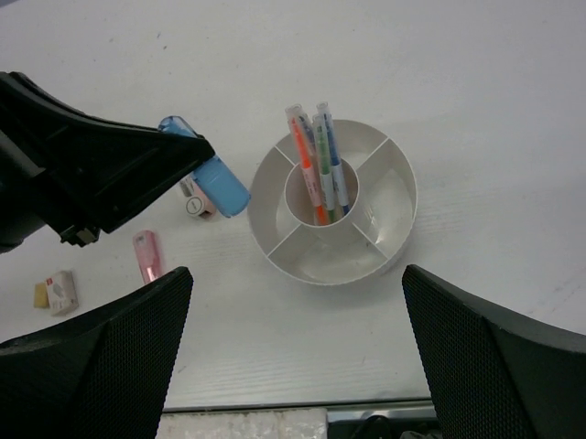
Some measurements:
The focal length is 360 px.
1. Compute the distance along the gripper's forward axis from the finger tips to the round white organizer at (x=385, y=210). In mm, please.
About 156 millimetres.
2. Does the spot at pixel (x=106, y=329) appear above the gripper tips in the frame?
No.
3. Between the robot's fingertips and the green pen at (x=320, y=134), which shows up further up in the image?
The green pen at (x=320, y=134).
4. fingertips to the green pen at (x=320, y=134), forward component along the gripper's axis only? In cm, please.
About 13.4 centimetres.
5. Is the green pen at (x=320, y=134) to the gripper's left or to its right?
Right.
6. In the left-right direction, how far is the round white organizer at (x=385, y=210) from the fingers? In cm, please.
Right by 8.5 centimetres.
